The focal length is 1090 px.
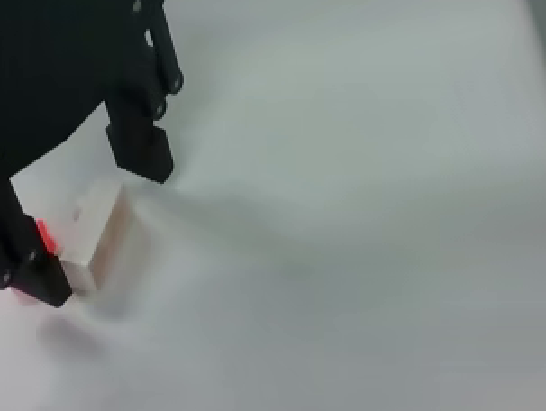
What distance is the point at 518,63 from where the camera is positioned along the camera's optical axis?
1.187 feet

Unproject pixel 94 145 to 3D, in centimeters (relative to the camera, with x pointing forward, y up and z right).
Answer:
(35.7, 2.0, -5.9)

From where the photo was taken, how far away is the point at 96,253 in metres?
0.32

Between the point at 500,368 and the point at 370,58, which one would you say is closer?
the point at 500,368

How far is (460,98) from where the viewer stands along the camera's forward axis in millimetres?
356

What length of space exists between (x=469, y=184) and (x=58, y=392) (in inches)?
5.38

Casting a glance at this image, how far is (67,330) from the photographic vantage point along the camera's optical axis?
0.32m

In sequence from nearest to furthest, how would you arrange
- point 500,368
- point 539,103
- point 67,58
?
point 67,58, point 500,368, point 539,103

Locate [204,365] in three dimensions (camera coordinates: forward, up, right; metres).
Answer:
(0.308, -0.045, -0.019)

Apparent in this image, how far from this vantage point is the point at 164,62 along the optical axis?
302 mm

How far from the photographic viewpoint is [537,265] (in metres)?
0.32

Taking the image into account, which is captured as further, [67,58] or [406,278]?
[406,278]

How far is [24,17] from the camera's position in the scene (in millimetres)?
234

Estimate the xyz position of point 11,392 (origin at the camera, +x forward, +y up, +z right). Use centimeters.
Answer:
(30.9, -5.3, -7.4)

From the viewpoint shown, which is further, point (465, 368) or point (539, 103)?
point (539, 103)

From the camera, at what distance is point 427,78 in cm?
36.2

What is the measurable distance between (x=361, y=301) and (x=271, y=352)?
0.03 metres

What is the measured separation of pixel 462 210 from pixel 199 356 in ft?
0.30

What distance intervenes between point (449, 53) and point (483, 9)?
0.02m

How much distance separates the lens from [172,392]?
0.30 meters

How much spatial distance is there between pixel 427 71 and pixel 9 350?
161mm

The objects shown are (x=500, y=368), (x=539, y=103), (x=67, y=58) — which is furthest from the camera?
(x=539, y=103)

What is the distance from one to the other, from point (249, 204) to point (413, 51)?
8.1 centimetres
